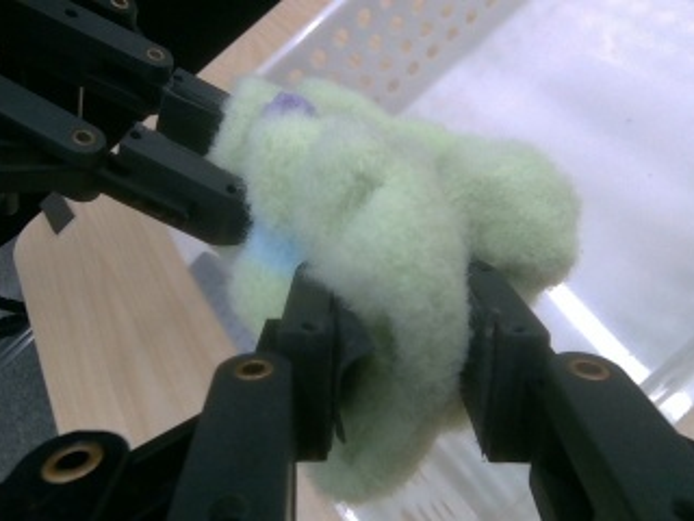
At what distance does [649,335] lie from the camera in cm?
19.2

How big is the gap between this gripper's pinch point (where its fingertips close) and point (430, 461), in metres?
0.124

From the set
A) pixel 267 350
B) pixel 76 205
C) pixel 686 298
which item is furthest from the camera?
pixel 76 205

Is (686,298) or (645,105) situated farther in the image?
(645,105)

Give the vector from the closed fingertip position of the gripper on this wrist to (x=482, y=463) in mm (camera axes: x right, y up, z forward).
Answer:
(47, -78, 84)

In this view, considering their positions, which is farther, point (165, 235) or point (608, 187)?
point (165, 235)

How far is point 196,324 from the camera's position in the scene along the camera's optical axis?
28.0cm

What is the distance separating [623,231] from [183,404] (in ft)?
0.790

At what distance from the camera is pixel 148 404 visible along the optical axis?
0.270 metres

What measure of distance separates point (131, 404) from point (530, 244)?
26.3cm

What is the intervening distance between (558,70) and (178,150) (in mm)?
222

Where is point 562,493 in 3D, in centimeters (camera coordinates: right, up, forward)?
(2.9, -3.1, 6.2)

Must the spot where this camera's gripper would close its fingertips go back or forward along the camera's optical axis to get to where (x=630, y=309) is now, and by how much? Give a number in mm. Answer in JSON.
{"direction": "forward", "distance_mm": 87}

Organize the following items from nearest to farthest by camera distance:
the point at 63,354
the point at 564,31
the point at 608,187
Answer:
1. the point at 608,187
2. the point at 564,31
3. the point at 63,354

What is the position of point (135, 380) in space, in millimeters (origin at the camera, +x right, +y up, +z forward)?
(-126, -72, 280)

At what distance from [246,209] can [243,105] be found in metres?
0.026

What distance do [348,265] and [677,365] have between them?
168mm

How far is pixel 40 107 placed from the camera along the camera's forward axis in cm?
11.1

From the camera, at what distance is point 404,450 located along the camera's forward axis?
0.272 feet

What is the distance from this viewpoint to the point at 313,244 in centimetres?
8.7

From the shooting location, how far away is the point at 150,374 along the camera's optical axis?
27.8 cm

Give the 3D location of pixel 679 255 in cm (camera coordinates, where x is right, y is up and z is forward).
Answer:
(14.3, 0.2, 20.0)

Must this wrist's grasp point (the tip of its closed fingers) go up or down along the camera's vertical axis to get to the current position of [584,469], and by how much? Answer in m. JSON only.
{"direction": "down", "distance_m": 0.017}

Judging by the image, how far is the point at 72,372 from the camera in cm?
30.1

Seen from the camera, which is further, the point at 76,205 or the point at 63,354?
the point at 76,205

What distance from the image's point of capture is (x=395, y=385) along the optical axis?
8.1 cm

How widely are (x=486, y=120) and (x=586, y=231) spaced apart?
0.085 metres
